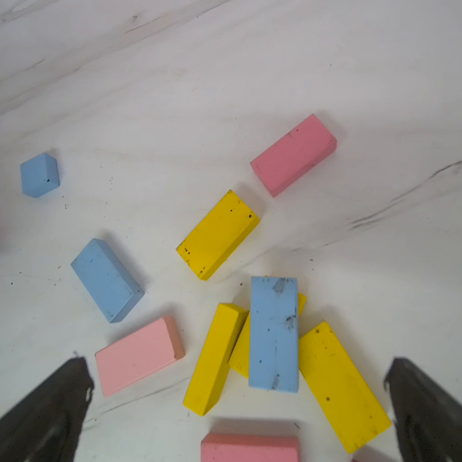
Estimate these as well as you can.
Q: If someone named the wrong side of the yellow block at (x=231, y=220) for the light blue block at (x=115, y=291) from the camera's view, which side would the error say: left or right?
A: right
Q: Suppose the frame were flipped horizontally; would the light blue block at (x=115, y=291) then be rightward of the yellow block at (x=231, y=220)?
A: yes
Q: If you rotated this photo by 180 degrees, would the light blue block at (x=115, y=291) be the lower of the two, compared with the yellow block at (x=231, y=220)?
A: no
